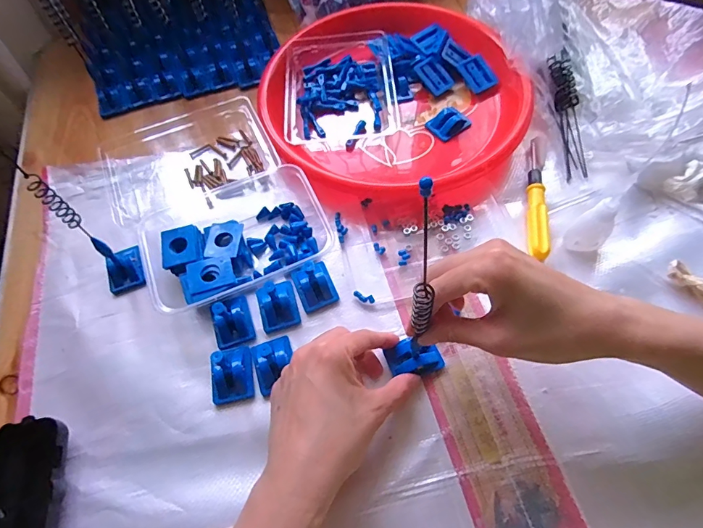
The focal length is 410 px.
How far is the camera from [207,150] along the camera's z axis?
1.586ft

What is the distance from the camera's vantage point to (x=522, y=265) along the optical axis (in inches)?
10.00

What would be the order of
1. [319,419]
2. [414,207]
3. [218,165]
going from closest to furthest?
[319,419] → [414,207] → [218,165]

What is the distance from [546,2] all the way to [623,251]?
25.8 cm

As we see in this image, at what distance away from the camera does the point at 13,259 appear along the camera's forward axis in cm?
42.3

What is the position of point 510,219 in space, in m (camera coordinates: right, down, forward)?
(0.159, -0.045, 0.412)

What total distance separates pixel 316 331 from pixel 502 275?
0.595 ft

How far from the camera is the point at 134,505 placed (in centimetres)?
31.0

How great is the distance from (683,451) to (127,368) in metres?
0.452

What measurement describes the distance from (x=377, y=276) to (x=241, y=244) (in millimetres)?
137

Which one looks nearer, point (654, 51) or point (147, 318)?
point (147, 318)

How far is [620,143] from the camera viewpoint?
42.5 cm

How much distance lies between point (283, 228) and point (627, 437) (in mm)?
343

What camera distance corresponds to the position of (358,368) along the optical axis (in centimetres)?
34.7

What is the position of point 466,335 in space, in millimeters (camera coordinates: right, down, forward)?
(78, 48, 279)

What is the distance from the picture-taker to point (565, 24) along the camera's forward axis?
0.504 m

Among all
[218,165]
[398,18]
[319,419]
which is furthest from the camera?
[398,18]

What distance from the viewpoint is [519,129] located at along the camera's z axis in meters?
0.430

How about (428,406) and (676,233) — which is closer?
(428,406)

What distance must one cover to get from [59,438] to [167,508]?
0.100 meters

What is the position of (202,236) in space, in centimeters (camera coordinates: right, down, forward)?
(-14.7, -2.7, 40.5)

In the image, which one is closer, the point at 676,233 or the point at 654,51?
the point at 676,233

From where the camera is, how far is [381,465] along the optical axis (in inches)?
12.38
